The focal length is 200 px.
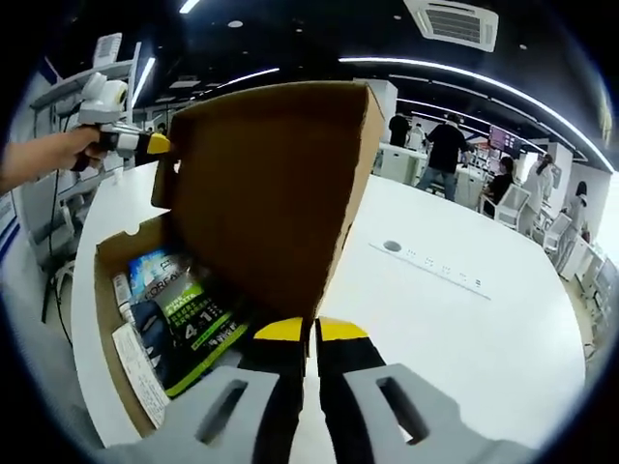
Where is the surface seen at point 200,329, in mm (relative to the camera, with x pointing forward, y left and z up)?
(149, 99, -91)

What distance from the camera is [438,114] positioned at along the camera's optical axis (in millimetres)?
4570

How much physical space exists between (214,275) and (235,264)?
0.145 ft

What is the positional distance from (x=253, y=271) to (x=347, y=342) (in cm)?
12.0

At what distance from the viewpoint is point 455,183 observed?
215.7cm

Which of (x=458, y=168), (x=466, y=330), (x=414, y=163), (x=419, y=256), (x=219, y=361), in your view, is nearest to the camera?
(x=219, y=361)

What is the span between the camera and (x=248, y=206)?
0.18 metres

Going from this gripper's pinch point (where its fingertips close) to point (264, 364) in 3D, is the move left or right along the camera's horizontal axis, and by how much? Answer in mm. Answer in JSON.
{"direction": "left", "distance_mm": 28}

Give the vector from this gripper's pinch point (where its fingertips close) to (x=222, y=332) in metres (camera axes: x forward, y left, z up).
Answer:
(0.019, 0.085, -0.033)

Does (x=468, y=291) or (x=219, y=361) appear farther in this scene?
(x=468, y=291)

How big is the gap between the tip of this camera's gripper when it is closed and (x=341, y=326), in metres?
0.04

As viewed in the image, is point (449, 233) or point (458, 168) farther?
point (458, 168)

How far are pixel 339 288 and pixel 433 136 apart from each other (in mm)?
2621

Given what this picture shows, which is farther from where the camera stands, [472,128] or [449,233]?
[472,128]

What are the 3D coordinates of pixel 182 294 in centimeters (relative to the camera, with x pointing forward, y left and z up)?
(18.4, 14.0, -7.2)

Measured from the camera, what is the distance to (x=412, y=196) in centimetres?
72.9

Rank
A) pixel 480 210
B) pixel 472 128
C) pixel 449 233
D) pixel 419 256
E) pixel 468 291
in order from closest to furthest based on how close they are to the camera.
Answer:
1. pixel 468 291
2. pixel 419 256
3. pixel 449 233
4. pixel 480 210
5. pixel 472 128

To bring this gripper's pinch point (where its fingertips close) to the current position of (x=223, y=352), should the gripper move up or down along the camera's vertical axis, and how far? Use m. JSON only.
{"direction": "down", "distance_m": 0.043}

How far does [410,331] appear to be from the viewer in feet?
0.74

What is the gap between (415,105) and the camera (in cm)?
485.2

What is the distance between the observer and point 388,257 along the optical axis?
0.37 metres

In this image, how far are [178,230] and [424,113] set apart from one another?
6.86 m

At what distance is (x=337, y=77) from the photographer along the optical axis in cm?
448.7

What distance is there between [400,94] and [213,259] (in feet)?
22.47

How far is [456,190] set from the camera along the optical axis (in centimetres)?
223.4

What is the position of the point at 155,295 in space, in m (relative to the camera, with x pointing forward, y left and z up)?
(0.183, 0.186, -0.080)

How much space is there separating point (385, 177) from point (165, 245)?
122.01 inches
